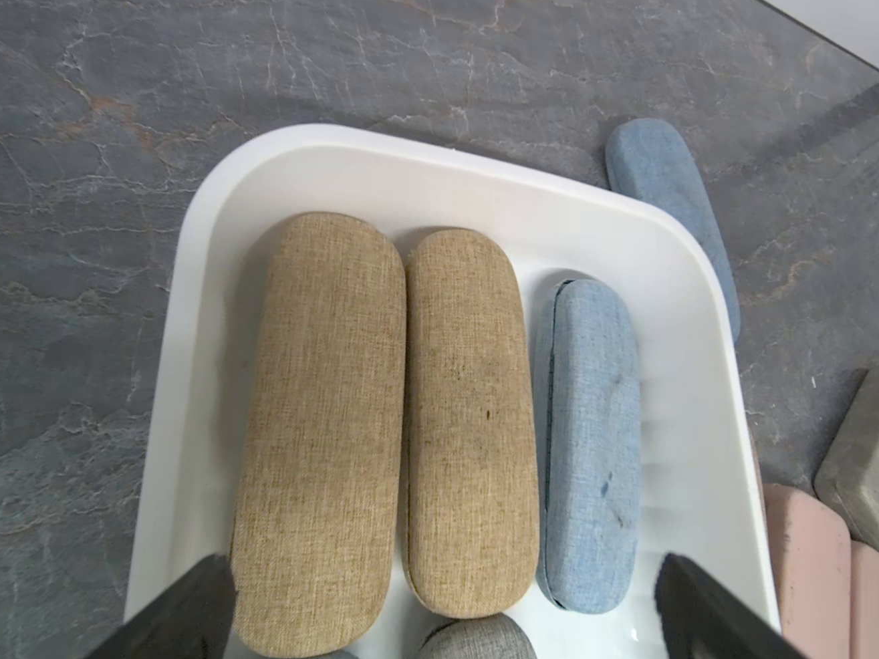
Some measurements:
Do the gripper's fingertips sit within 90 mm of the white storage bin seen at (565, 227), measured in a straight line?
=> No.
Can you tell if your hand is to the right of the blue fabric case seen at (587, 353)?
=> No.
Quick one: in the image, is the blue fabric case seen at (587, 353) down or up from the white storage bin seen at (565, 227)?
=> Down.
